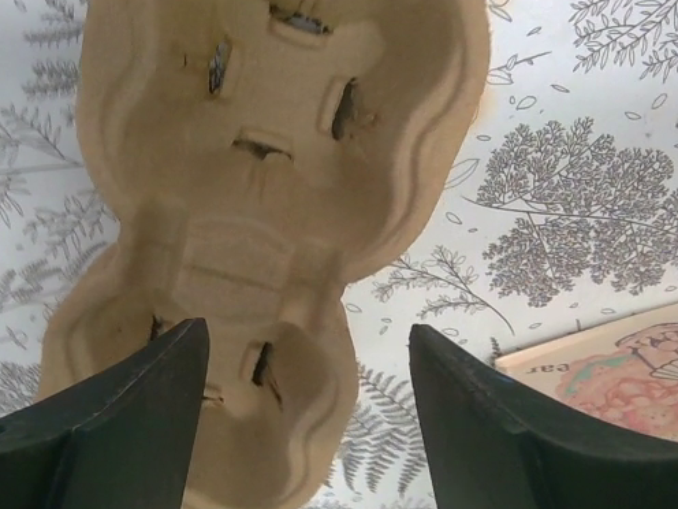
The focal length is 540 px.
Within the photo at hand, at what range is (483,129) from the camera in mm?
233

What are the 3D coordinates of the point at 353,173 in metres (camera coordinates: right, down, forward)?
(0.005, -0.028, 0.185)

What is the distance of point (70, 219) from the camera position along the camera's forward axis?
22.5 cm

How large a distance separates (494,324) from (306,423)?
12.4 centimetres

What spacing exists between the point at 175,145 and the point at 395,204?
0.074 m

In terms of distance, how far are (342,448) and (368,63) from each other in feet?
0.662

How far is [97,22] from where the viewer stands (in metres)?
0.132

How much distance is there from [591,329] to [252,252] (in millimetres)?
197

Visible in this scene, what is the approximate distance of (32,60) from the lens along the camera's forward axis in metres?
0.201

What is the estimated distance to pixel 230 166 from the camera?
182 millimetres

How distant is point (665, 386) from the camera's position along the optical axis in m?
0.226

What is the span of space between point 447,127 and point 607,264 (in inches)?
6.19

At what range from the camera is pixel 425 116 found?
0.155m

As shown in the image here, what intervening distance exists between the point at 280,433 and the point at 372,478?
0.388 ft

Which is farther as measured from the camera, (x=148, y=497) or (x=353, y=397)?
(x=353, y=397)

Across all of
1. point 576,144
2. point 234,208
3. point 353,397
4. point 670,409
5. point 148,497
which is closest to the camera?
point 148,497

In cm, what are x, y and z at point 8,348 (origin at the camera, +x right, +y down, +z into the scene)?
(-15.7, 4.4, 24.4)

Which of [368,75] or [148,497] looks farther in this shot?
[368,75]

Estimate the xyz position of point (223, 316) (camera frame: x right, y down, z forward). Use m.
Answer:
(-0.037, 0.020, 0.167)

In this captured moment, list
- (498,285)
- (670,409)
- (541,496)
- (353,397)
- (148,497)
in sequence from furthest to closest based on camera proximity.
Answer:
(498,285) > (670,409) > (353,397) > (148,497) > (541,496)

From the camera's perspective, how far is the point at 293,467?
195 mm

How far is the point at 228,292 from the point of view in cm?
16.4

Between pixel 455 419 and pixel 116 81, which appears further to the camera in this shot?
pixel 116 81
